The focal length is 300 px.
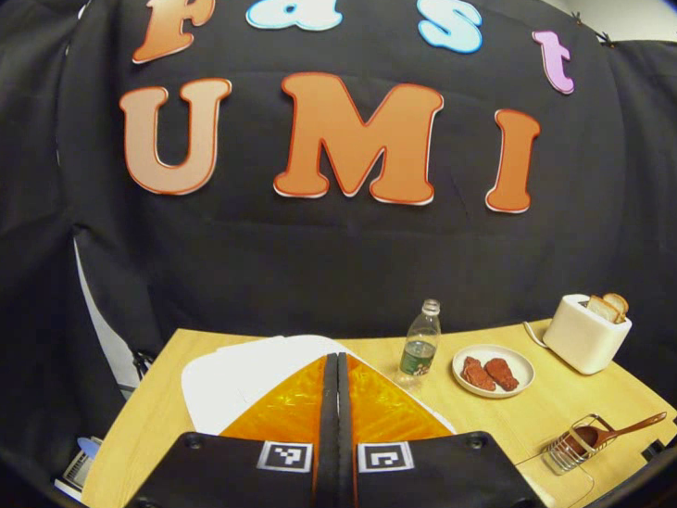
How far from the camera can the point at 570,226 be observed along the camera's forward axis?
68.9cm

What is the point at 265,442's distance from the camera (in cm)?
6.7

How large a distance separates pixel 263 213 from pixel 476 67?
66.0 centimetres

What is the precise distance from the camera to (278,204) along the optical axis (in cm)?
61.6

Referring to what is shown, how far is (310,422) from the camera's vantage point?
0.088 meters

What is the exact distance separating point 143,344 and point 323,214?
818 millimetres

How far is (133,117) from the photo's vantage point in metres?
0.517

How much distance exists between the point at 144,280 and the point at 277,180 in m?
0.560

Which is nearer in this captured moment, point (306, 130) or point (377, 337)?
point (306, 130)

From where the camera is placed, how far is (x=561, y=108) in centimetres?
56.6

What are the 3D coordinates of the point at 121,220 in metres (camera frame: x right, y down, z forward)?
(-0.604, -0.095, 0.660)

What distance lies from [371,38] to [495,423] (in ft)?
3.025

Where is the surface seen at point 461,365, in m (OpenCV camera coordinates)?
(0.273, 0.286, 0.577)

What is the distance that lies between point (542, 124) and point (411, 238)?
0.522 meters

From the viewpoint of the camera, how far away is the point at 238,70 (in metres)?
0.498

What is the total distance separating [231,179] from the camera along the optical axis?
23.23 inches

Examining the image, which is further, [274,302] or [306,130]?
[274,302]

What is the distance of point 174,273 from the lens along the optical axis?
0.688m

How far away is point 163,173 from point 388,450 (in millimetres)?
716

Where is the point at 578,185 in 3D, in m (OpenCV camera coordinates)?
(0.721, -0.213, 0.646)
